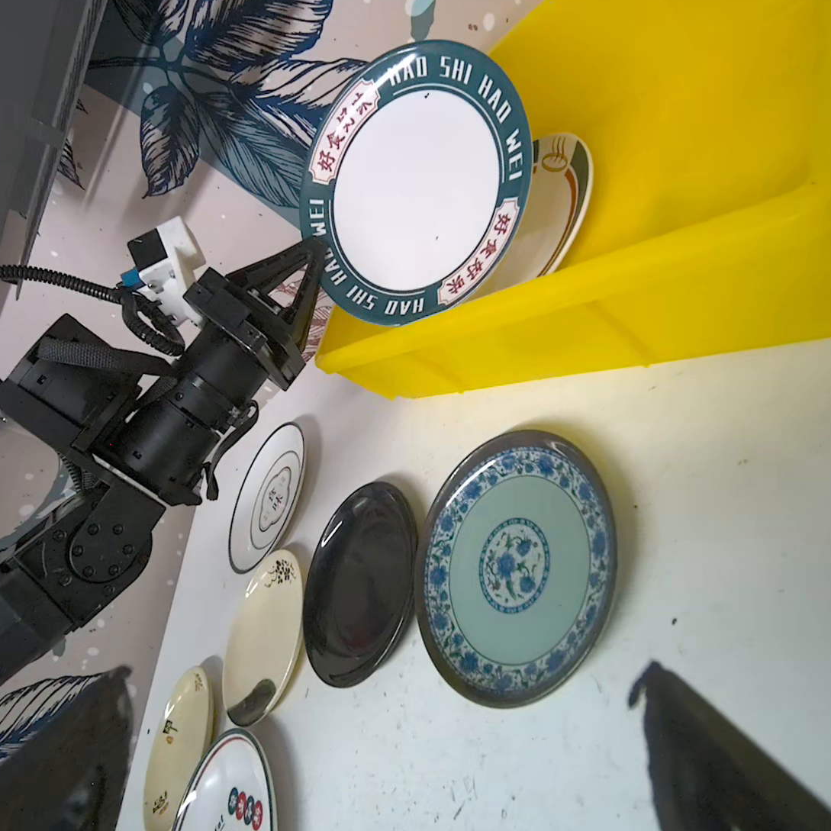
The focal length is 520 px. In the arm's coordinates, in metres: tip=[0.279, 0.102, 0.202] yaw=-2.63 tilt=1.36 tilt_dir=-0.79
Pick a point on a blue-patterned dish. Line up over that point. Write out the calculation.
Blue-patterned dish: pixel (515, 561)
Going straight down, the gripper lands at: (802, 802)
Error right in the picture ≈ -0.096 m
Error up in the picture ≈ 0.123 m
Picture right, in the arm's axes = (cos(yaw), sin(yaw)) = (cos(-2.63), sin(-2.63)) = (-0.872, -0.490)
Picture up, in the arm's axes = (-sin(yaw), cos(yaw)) = (0.490, -0.872)
Move = error right * picture right + error up * picture up = -0.096 * (-0.872, -0.490) + 0.123 * (0.490, -0.872) = (0.144, -0.060) m
New position = tip + move = (0.279, 0.102) + (0.144, -0.060) = (0.423, 0.042) m
Distance to move = sqrt(0.144^2 + (-0.060)^2) = 0.156 m
Already lined up (within 0.02 m)? 0.156 >= 0.02, so no
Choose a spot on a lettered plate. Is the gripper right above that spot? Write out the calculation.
Lettered plate: pixel (418, 173)
Going straight down, the gripper lands at: (802, 802)
Error right in the picture ≈ -0.028 m
Error up in the picture ≈ 0.331 m
Picture right, in the arm's axes = (cos(yaw), sin(yaw)) = (cos(-2.63), sin(-2.63)) = (-0.872, -0.490)
Picture up, in the arm's axes = (-sin(yaw), cos(yaw)) = (0.490, -0.872)
Move = error right * picture right + error up * picture up = -0.028 * (-0.872, -0.490) + 0.331 * (0.490, -0.872) = (0.187, -0.275) m
New position = tip + move = (0.279, 0.102) + (0.187, -0.275) = (0.466, -0.173) m
Distance to move = sqrt(0.187^2 + (-0.275)^2) = 0.333 m
Lined up (within 0.02 m)? 0.333 >= 0.02, so no
